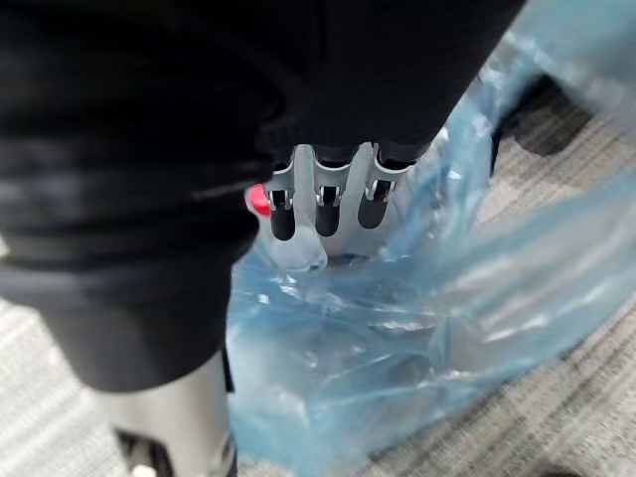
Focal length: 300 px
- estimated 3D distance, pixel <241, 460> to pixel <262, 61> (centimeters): 33.4
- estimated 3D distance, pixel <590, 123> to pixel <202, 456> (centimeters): 63.6
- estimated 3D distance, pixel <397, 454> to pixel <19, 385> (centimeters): 57.9
